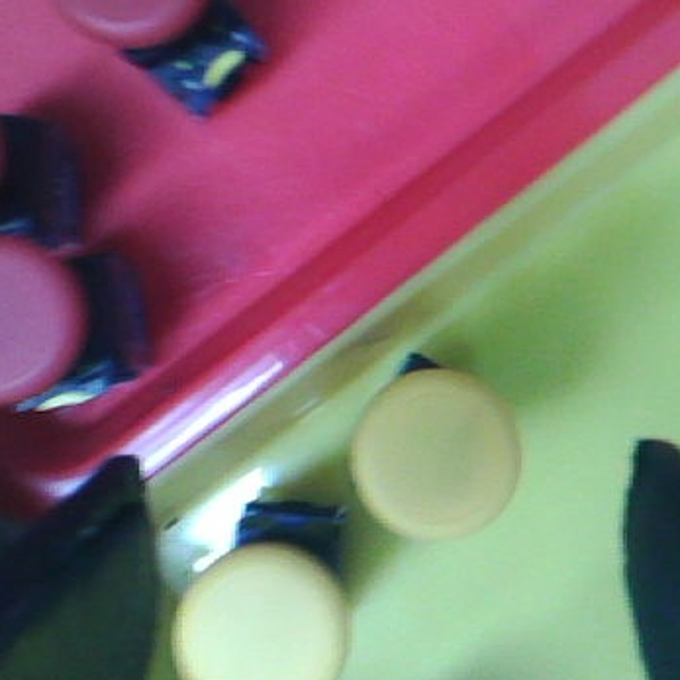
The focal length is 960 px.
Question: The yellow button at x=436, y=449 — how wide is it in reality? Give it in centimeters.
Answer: Probably around 3.8 cm.

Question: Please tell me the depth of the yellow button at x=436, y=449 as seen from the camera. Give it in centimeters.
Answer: The yellow button at x=436, y=449 sits about 21.7 cm away.

